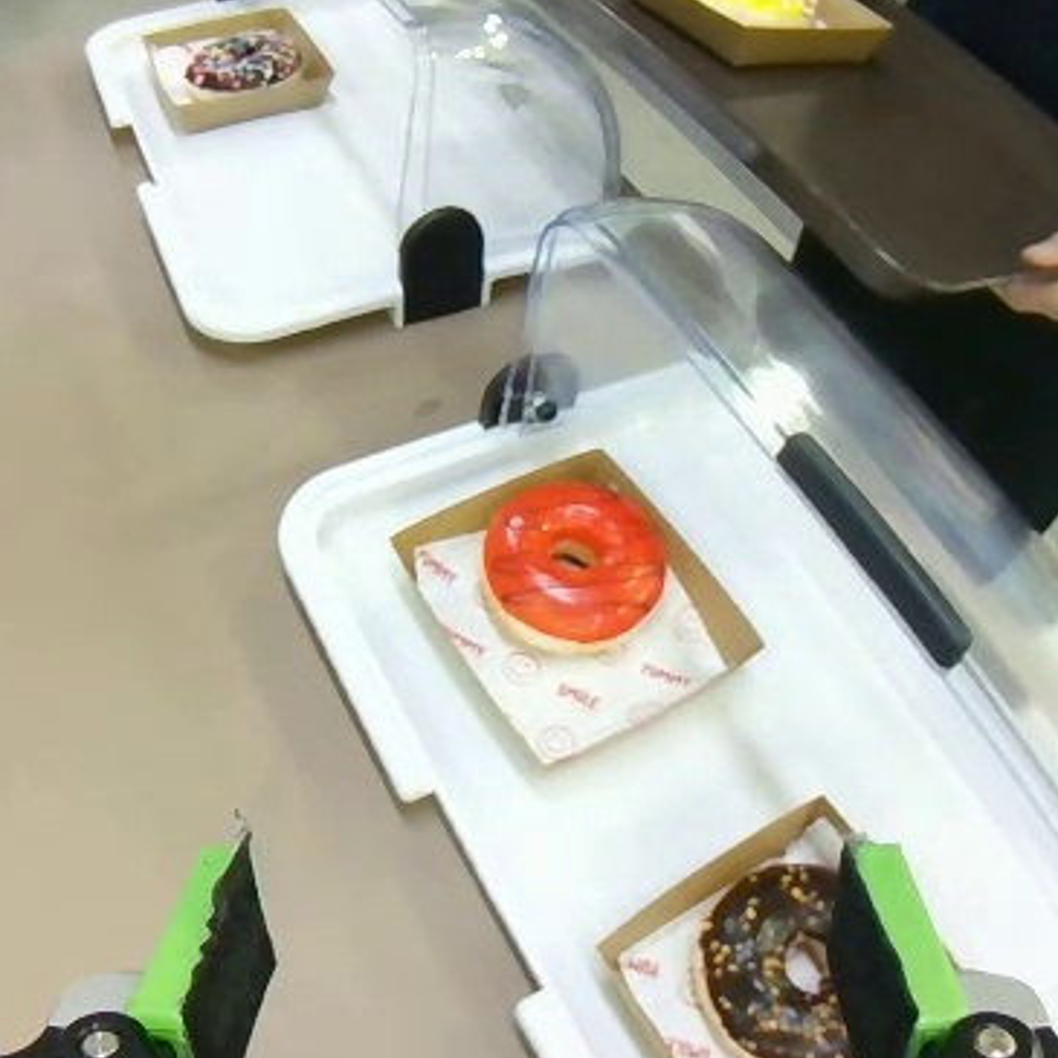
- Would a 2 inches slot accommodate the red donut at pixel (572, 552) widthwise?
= no
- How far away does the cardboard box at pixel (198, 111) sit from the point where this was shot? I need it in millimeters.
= 712
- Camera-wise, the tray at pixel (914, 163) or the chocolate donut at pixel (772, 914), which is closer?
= chocolate donut
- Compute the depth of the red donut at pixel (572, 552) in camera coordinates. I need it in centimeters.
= 50.9
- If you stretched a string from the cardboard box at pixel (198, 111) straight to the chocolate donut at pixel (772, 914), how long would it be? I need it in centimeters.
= 67.1
